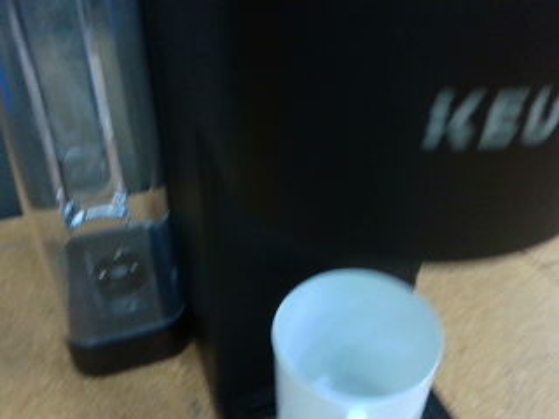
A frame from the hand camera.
The real-world distance between point (x=325, y=294) and point (x=103, y=107) is approximately five inches.
The straight-line distance between point (x=320, y=140) and point (x=166, y=212) is eight inches.
The direct distance between point (x=58, y=267) and point (x=311, y=261) works out to five inches.
Point (x=103, y=107) is at a depth of nine inches.
Measured from the camera, point (x=201, y=191) is eight inches away.
From the look of it, point (x=320, y=140) is five inches from the camera.
